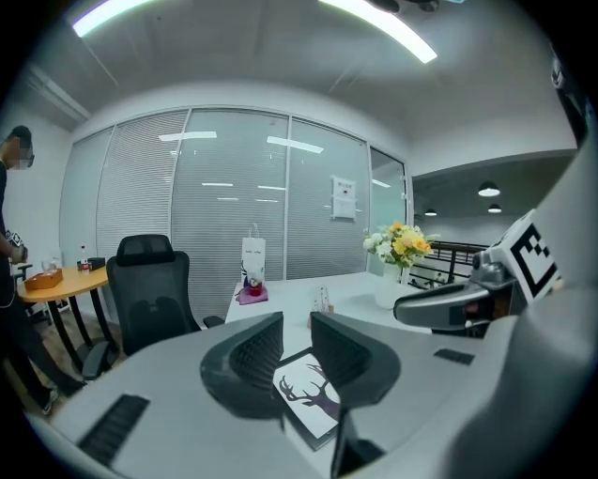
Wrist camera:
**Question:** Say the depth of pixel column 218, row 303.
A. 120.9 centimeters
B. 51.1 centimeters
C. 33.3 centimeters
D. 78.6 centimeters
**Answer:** A

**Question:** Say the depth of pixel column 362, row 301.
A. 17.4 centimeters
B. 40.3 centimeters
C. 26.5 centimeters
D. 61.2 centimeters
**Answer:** D

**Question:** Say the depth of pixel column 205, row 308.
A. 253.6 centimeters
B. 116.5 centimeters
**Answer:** B

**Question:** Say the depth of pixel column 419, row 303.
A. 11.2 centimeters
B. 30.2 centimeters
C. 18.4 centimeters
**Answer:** A

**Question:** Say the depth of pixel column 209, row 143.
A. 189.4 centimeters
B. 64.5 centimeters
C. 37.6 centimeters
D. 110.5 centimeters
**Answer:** D

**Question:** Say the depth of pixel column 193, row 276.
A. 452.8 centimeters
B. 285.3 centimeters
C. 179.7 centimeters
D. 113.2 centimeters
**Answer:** D

